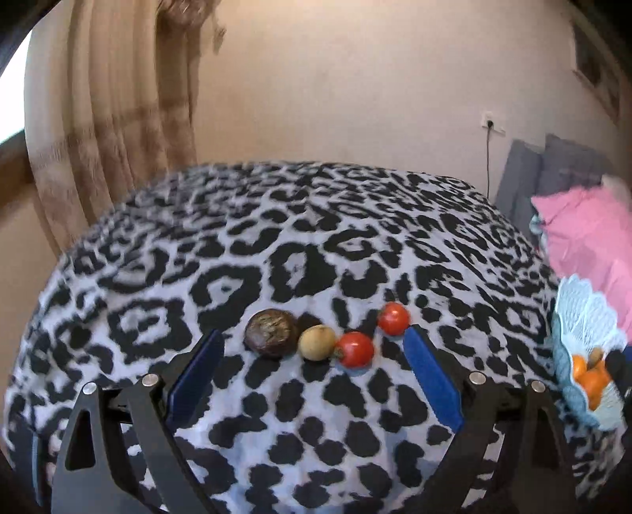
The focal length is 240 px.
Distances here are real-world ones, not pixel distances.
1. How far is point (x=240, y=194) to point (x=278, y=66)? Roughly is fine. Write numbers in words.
Eighty-eight centimetres
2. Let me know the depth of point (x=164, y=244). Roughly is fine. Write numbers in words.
Twenty-five centimetres
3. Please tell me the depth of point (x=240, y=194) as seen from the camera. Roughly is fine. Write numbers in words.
Thirty-five centimetres
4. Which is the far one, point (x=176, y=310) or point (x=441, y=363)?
Point (x=176, y=310)
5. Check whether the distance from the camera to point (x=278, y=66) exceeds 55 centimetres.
Yep
